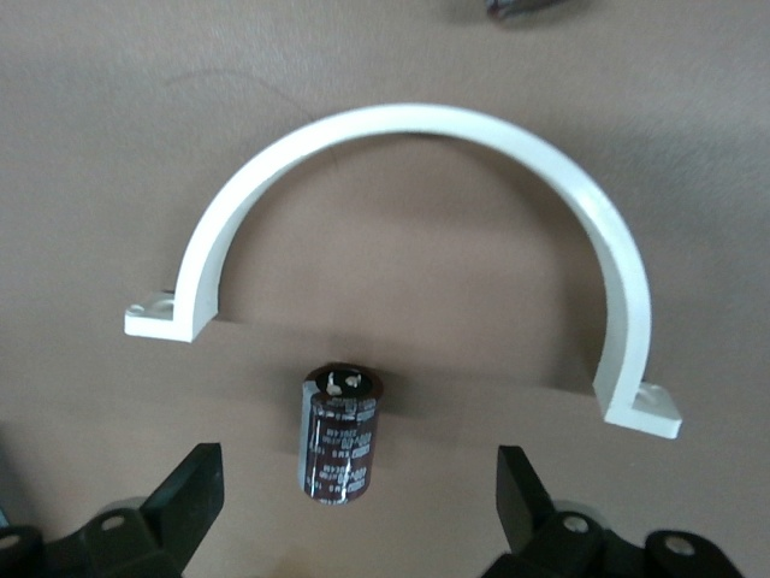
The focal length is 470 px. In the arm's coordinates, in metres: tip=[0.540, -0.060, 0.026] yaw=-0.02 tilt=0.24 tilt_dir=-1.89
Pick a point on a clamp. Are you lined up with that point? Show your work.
Clamp: pixel (409, 121)
Where the gripper would land: (362, 454)
Gap right in the image: about 0.018 m
Gap up in the image: about 0.115 m
Image right, in the arm's axes = (cos(yaw), sin(yaw)) = (cos(-0.02), sin(-0.02)) = (1.000, -0.020)
Image up, in the arm's axes = (-sin(yaw), cos(yaw)) = (0.020, 1.000)
Move = gap right * image right + gap up * image up = 0.018 * (1.000, -0.020) + 0.115 * (0.020, 1.000) = (0.020, 0.115) m
Goal = tip + move = (0.540, -0.060) + (0.020, 0.115) = (0.560, 0.055) m
Length of the move = sqrt(0.020^2 + 0.115^2) = 0.117 m
Lined up (within 0.02 m)? 0.117 >= 0.02, so no
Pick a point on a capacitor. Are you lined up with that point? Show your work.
Capacitor: pixel (339, 437)
Where the gripper would land: (362, 454)
Gap right in the image: about -0.008 m
Gap up in the image: about 0.009 m
Image right, in the arm's axes = (cos(yaw), sin(yaw)) = (cos(-0.02), sin(-0.02)) = (1.000, -0.020)
Image up, in the arm's axes = (-sin(yaw), cos(yaw)) = (0.020, 1.000)
Move = gap right * image right + gap up * image up = -0.008 * (1.000, -0.020) + 0.009 * (0.020, 1.000) = (-0.008, 0.009) m
Goal = tip + move = (0.540, -0.060) + (-0.008, 0.009) = (0.532, -0.051) m
Length of the move = sqrt((-0.008)^2 + 0.009^2) = 0.012 m
Lined up (within 0.02 m)? 0.012 < 0.02, so yes
